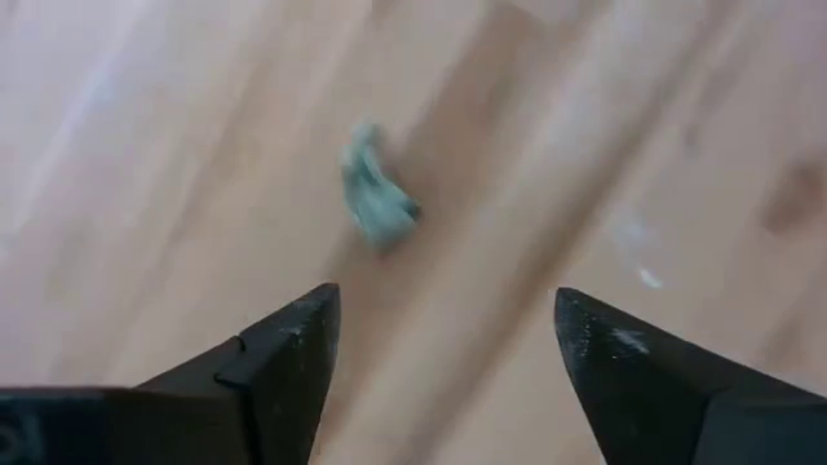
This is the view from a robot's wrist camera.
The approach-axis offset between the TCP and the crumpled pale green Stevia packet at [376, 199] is 7.9 centimetres.
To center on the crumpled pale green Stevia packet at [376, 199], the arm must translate left.
